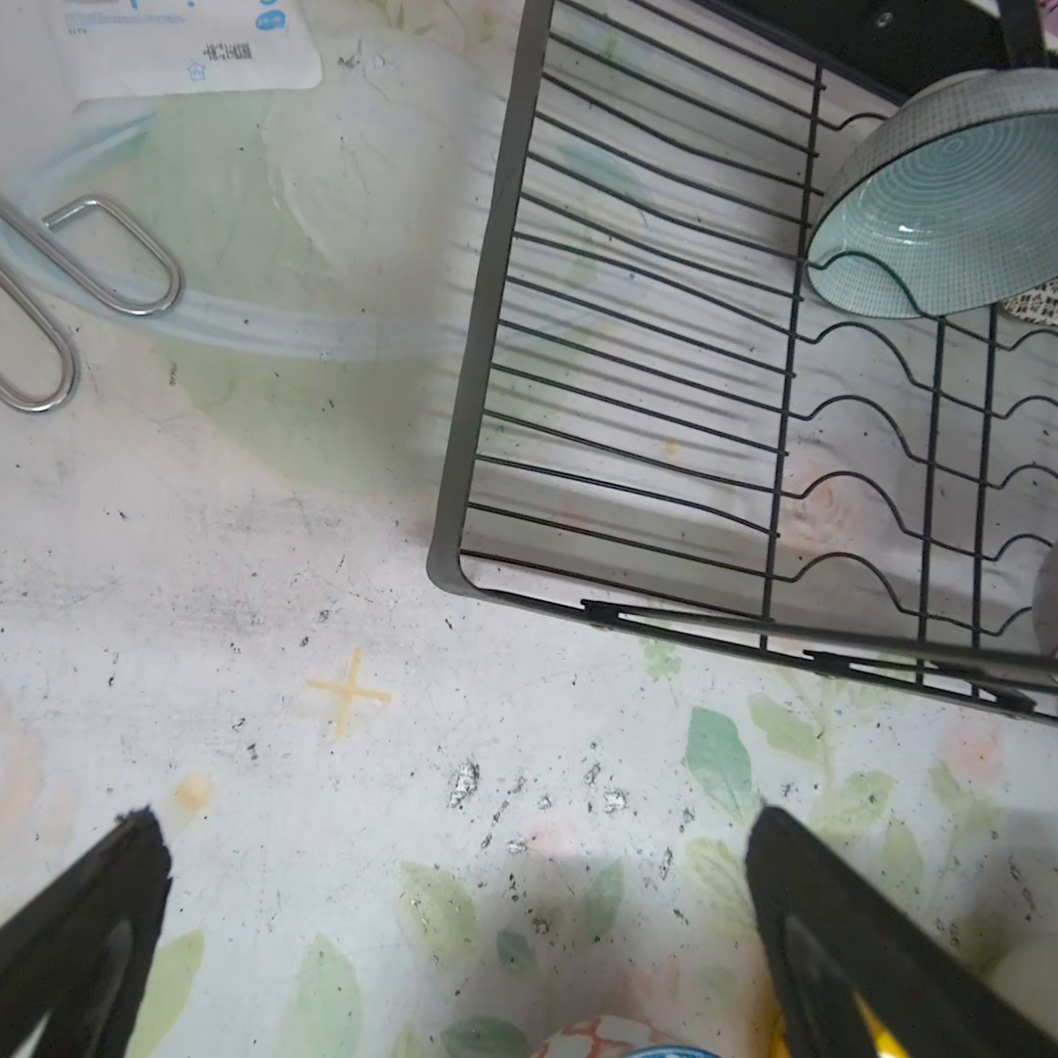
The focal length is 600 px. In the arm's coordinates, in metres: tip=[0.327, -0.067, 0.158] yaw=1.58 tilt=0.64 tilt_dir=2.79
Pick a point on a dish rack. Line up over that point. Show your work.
Dish rack: at (742, 472)
Where the gripper would land: (361, 699)
Offset right in the picture ≈ 0.183 m
Offset up in the picture ≈ 0.092 m
Picture right, in the arm's axes = (cos(yaw), sin(yaw)) = (cos(1.58), sin(1.58)) = (-0.009, 1.000)
Picture up, in the arm's axes = (-sin(yaw), cos(yaw)) = (-1.000, -0.009)
Move = offset right × picture right + offset up × picture up = 0.183 × (-0.009, 1.000) + 0.092 × (-1.000, -0.009) = (-0.094, 0.182) m
Goal = tip + move = (0.327, -0.067) + (-0.094, 0.182) = (0.233, 0.115) m
Distance to move = √((-0.094)² + 0.182²) = 0.205 m
Lined up before moving (within 0.02 m)? 0.205 ≥ 0.02, so no
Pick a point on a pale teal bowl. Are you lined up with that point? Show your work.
Pale teal bowl: at (1007, 170)
Where the gripper would land: (361, 699)
Offset right in the picture ≈ 0.260 m
Offset up in the picture ≈ 0.203 m
Picture right, in the arm's axes = (cos(yaw), sin(yaw)) = (cos(1.58), sin(1.58)) = (-0.009, 1.000)
Picture up, in the arm's axes = (-sin(yaw), cos(yaw)) = (-1.000, -0.009)
Move = offset right × picture right + offset up × picture up = 0.260 × (-0.009, 1.000) + 0.203 × (-1.000, -0.009) = (-0.205, 0.258) m
Goal = tip + move = (0.327, -0.067) + (-0.205, 0.258) = (0.122, 0.191) m
Distance to move = √((-0.205)² + 0.258²) = 0.330 m
Lined up (within 0.02 m)? 0.330 ≥ 0.02, so no
